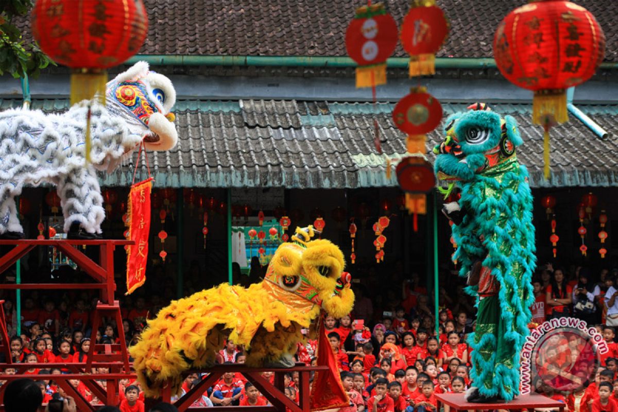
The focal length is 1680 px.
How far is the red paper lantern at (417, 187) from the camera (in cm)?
820.7
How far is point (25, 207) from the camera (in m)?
22.61
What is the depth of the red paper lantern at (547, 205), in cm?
2398.1
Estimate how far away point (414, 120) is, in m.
8.19
